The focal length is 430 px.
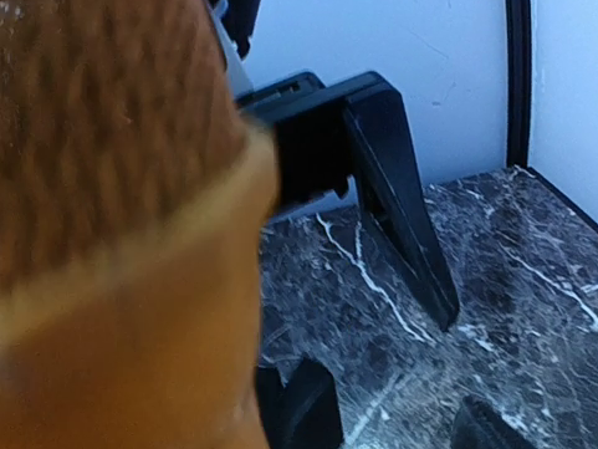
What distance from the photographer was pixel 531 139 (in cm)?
63.8

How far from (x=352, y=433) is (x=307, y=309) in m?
0.17

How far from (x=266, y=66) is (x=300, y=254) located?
262 millimetres

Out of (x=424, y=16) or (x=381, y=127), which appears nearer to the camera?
(x=381, y=127)

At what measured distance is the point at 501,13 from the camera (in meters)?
0.55

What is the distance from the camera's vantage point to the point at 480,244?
0.50 metres

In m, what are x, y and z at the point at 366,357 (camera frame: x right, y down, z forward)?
(0.066, 0.131, 0.404)

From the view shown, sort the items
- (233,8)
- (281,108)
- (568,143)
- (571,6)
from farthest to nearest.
(568,143) → (571,6) → (233,8) → (281,108)

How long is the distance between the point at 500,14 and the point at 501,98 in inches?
5.61

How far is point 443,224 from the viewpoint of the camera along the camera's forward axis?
0.55 m

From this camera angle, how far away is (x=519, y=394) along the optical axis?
0.33m

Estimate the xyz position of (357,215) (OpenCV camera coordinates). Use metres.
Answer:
(0.084, -0.012, 0.609)

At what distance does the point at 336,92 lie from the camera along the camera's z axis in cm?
14.3

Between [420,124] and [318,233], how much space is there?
241 mm

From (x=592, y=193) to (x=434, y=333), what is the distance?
12.89 inches

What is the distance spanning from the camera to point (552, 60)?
51.5cm

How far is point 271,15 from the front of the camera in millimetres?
525

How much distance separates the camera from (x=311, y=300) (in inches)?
19.16

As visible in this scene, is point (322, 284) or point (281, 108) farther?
point (322, 284)

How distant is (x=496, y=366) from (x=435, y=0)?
0.49 metres

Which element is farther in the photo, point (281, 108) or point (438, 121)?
point (438, 121)

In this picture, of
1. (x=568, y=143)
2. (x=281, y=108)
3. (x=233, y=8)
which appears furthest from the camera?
(x=568, y=143)

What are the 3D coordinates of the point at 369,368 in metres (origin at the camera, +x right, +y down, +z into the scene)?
(0.068, 0.139, 0.392)
